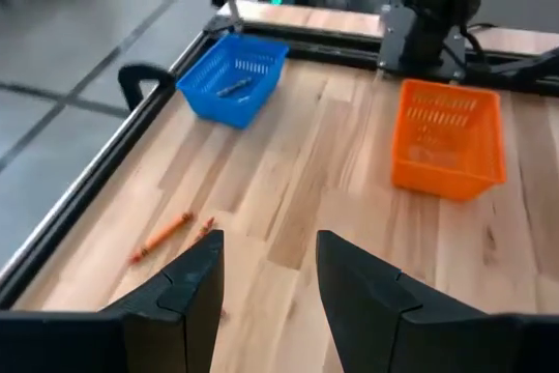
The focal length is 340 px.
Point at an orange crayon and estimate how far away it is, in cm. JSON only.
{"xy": [154, 241], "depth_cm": 38.1}
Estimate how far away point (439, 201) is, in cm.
39.3
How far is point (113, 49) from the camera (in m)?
2.282
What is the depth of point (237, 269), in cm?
36.2
